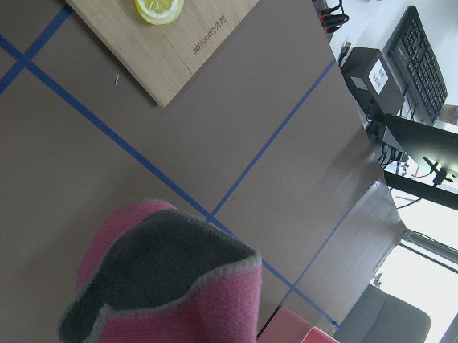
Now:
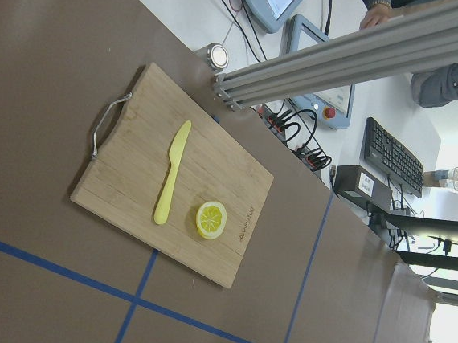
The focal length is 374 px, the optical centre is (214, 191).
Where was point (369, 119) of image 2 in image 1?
[411, 7]
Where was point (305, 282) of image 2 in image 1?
[265, 149]
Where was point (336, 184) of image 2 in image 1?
[344, 67]
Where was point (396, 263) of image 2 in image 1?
[376, 179]
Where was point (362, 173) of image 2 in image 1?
[379, 62]
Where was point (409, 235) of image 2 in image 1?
[403, 159]
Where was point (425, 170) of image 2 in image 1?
[448, 102]
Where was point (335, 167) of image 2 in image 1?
[350, 45]
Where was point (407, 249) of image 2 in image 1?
[395, 171]
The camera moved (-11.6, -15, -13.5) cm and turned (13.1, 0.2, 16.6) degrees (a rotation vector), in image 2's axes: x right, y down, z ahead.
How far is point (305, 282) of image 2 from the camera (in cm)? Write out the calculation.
Same point in image 1: (265, 149)
Lens distortion: small
Without the rotation = (265, 149) rotated by (-13.1, -0.2, -16.6) degrees = (262, 221)
Disparity in y = 221 - 282 = -61 px
Pixels from centre = 221 - 191 = 30 px
Depth = (focal length * move down - pixels from centre * move ahead) / disparity = (374 * (-15) - 30 * (-13.5)) / (-61) = (-5610 - (-405)) / (-61) = -5205 / (-61) = 85.3 cm
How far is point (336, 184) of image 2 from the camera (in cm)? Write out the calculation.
Same point in image 1: (344, 67)
Lens distortion: small
Without the rotation = (344, 67) rotated by (-13.1, -0.2, -16.6) degrees = (309, 126)
Disparity in y = 126 - 184 = -58 px
Pixels from centre = 126 - 191 = -65 px
Depth = (focal length * move down - pixels from centre * move ahead) / disparity = (374 * (-15) - (-65) * (-13.5)) / (-58) = (-5610 - 877.5) / (-58) = -6487.5 / (-58) = 111.9 cm
